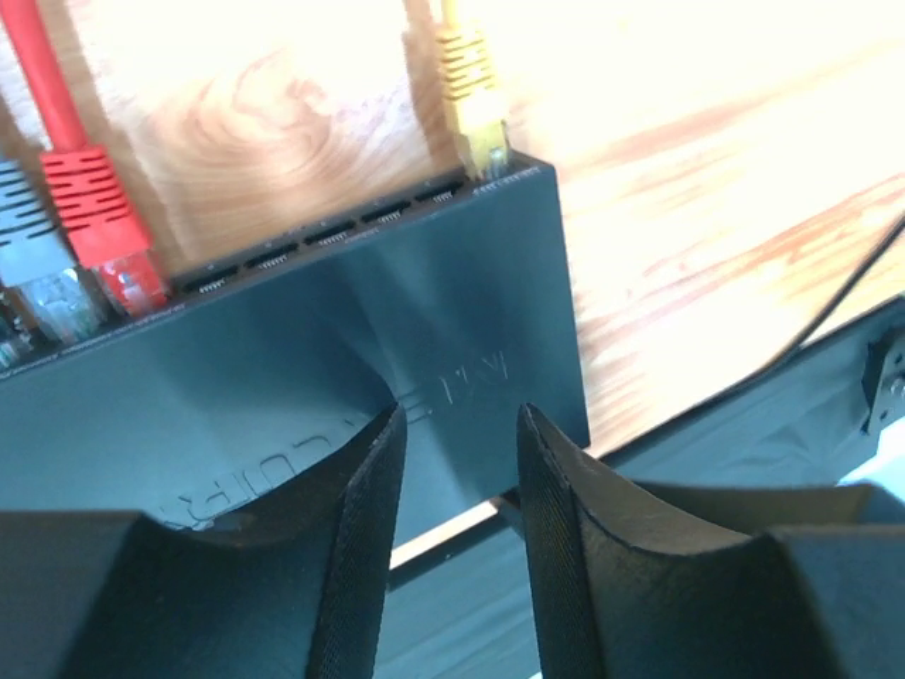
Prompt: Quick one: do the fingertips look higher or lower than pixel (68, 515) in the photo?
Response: Higher.

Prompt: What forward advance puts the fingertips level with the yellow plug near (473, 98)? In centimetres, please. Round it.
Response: Approximately 4 cm.

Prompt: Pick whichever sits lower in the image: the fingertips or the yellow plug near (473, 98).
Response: The fingertips.

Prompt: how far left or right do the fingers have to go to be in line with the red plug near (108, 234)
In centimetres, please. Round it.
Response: Left: 7 cm.

